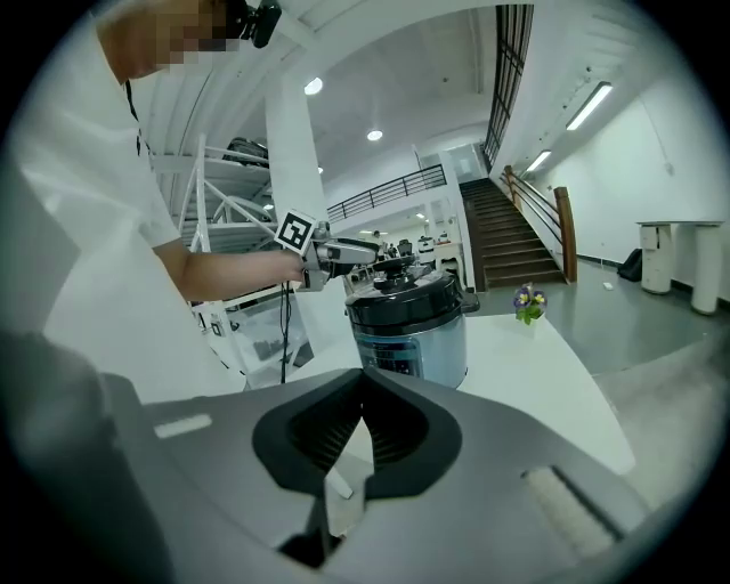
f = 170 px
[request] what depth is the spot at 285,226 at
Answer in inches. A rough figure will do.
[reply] 11 in
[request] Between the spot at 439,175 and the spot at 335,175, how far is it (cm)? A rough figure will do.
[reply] 434 cm
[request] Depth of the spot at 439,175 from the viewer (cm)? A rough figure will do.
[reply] 542 cm
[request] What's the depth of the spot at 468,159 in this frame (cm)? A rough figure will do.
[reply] 497 cm
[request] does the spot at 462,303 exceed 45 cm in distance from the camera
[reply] no
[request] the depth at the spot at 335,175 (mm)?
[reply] 6789 mm
